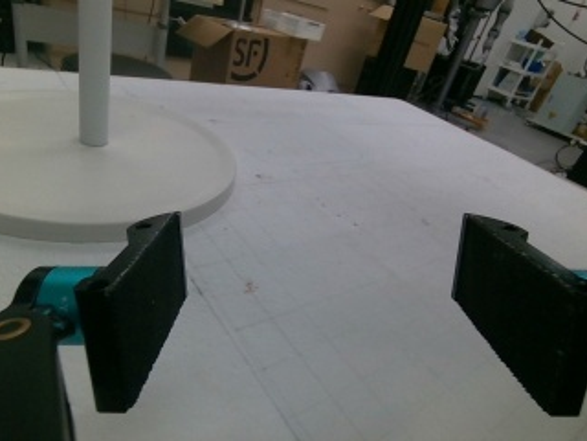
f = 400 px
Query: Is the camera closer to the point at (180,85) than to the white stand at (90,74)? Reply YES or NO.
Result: NO.
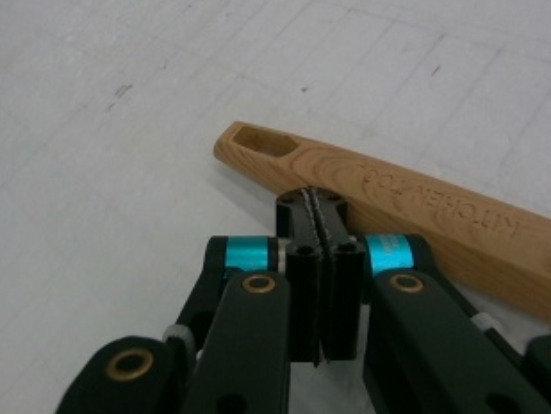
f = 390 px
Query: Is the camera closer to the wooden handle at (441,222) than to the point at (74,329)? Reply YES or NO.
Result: YES.
